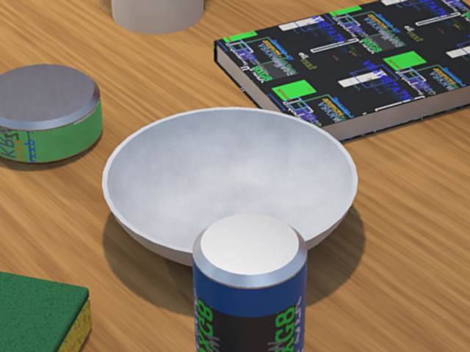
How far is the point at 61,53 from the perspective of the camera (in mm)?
981

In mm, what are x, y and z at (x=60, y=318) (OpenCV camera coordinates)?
(-96, 79, 684)

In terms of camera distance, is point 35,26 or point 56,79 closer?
point 56,79

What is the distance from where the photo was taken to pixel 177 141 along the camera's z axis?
835mm

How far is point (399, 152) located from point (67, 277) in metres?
0.254

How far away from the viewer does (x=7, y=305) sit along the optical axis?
2.276 feet

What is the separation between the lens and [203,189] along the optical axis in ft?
2.705

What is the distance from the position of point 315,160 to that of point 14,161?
21.0cm

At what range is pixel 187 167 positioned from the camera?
833mm

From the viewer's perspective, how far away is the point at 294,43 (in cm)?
95.3

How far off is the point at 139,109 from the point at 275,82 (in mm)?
101

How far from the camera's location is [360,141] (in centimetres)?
87.7

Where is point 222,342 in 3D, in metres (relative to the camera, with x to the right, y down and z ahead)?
(-0.006, 0.077, 0.575)

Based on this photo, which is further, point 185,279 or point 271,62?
point 271,62

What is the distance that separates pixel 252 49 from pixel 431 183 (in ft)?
0.628

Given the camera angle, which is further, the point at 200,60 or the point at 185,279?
the point at 200,60

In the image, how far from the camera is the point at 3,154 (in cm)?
85.5

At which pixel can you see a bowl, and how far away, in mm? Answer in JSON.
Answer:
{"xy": [227, 177], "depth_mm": 834}
